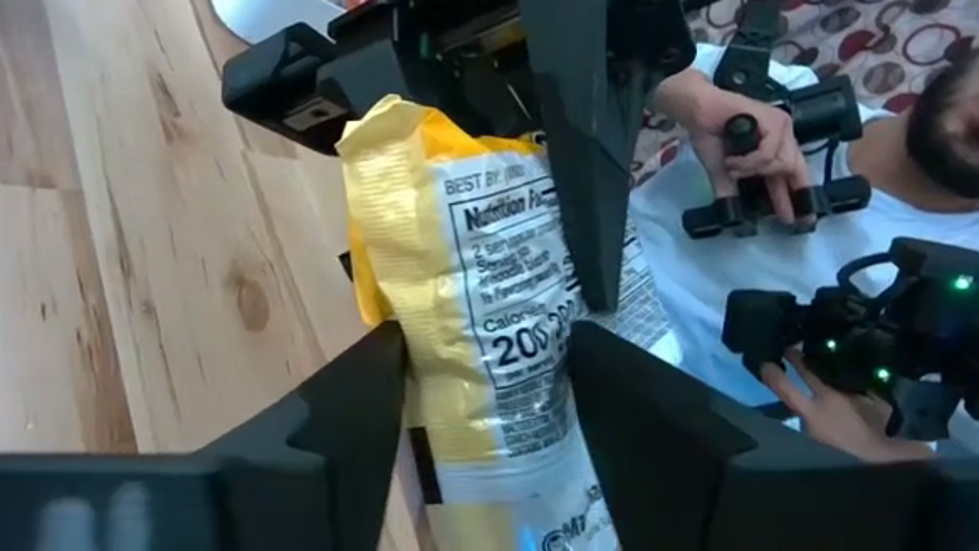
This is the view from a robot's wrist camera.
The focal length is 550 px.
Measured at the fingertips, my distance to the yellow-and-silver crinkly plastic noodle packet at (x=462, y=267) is 23 mm.
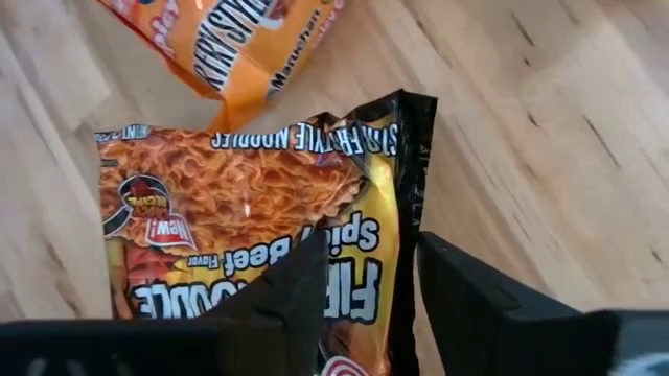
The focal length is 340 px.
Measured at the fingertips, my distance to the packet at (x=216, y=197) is 53 mm.
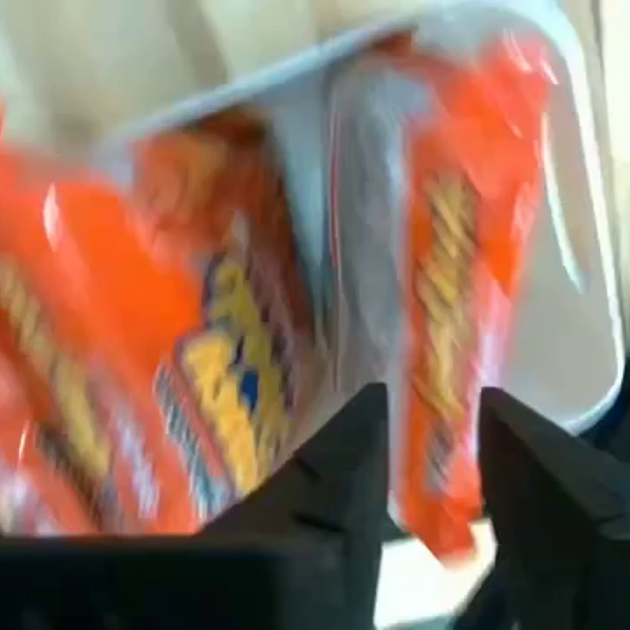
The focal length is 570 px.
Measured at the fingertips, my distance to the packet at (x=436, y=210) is 39 mm.
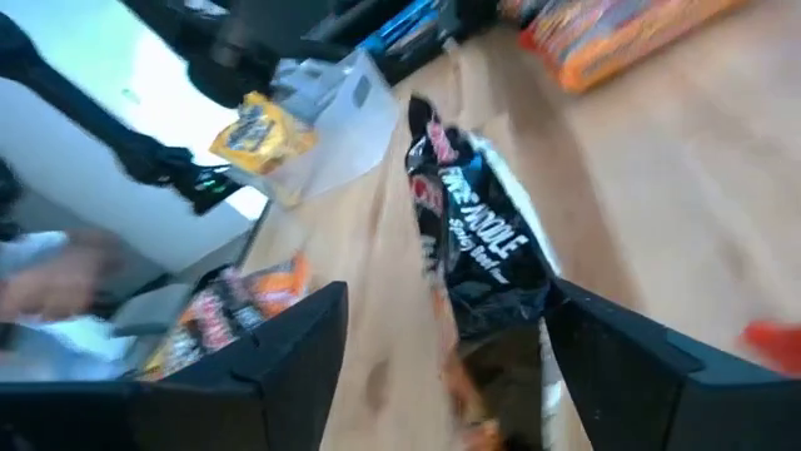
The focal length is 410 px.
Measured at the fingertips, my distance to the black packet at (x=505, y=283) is 16 mm.
